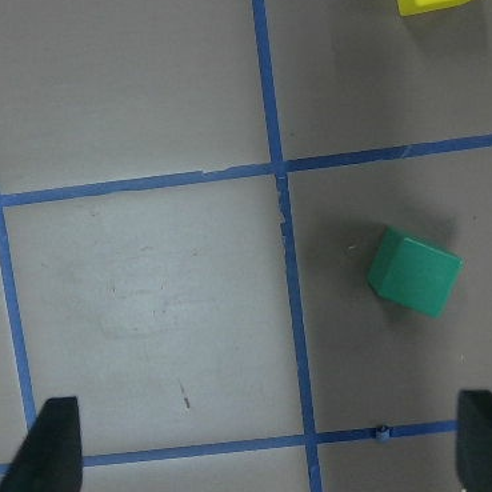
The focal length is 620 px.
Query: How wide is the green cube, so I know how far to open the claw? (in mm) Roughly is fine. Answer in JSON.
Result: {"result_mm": 60}
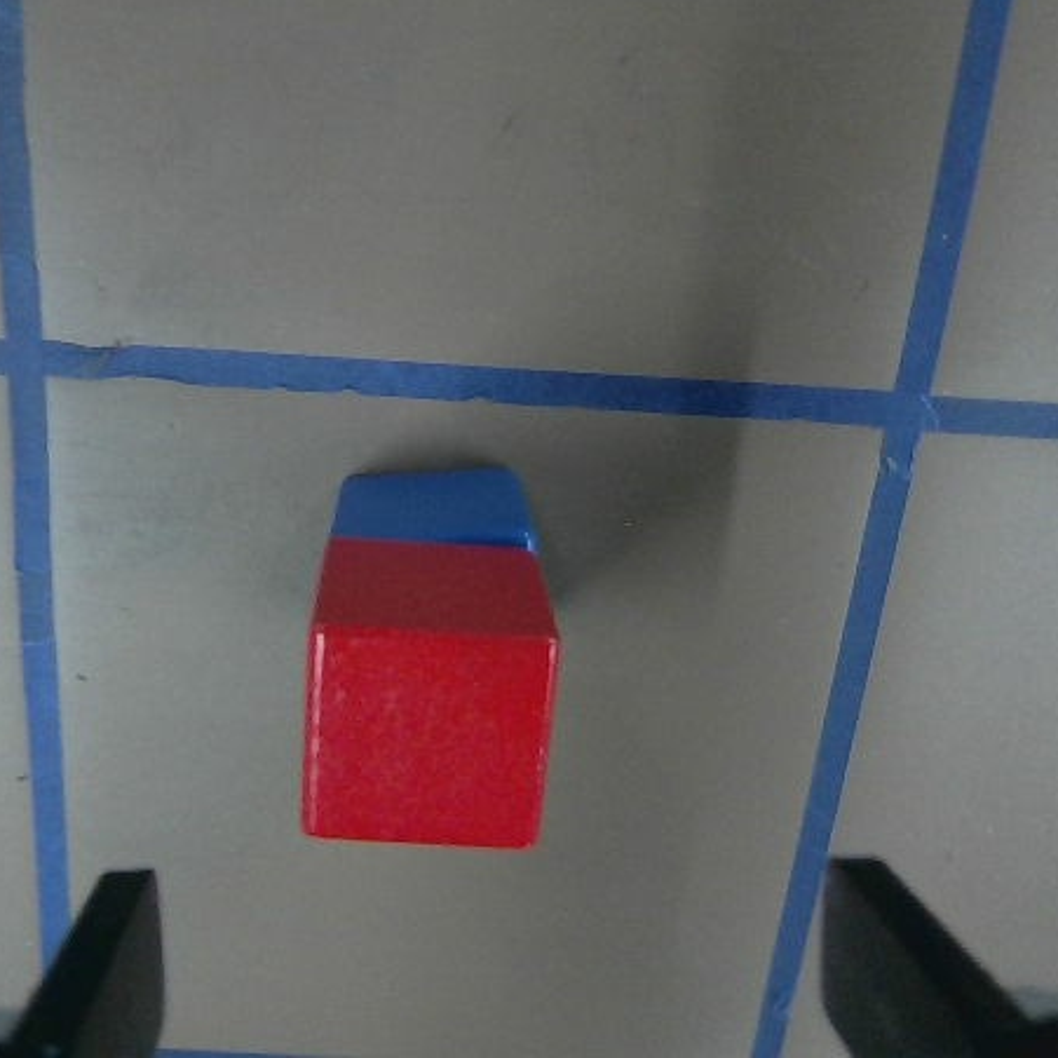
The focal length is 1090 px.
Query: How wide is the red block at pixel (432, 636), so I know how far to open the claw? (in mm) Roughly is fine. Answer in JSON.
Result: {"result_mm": 51}
